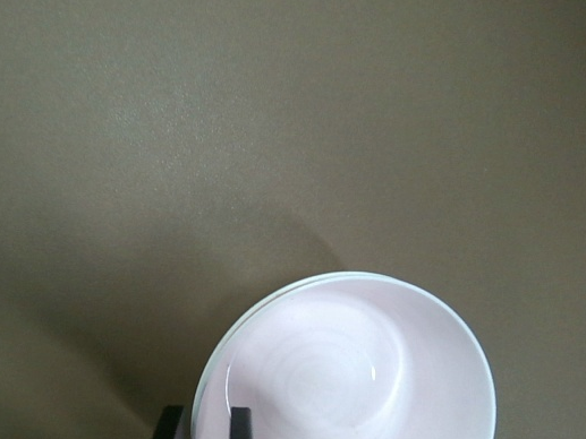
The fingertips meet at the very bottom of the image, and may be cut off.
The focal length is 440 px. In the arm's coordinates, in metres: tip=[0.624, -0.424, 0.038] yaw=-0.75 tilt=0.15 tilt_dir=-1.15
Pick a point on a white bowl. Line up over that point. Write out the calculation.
White bowl: at (363, 378)
Where the gripper would land: (205, 422)
Gap right in the picture ≈ 0.072 m
Gap up in the picture ≈ 0.006 m
Picture right, in the arm's axes = (cos(yaw), sin(yaw)) = (cos(-0.75), sin(-0.75)) = (0.732, -0.682)
Picture up, in the arm's axes = (-sin(yaw), cos(yaw)) = (0.682, 0.732)
Move = gap right · picture right + gap up · picture up = 0.072 · (0.732, -0.682) + 0.006 · (0.682, 0.732) = (0.057, -0.045) m
New position = tip + move = (0.624, -0.424) + (0.057, -0.045) = (0.681, -0.469) m
Length of the move = √(0.057² + (-0.045)²) = 0.073 m
Lined up before moving (within 0.02 m)? 0.073 ≥ 0.02, so no
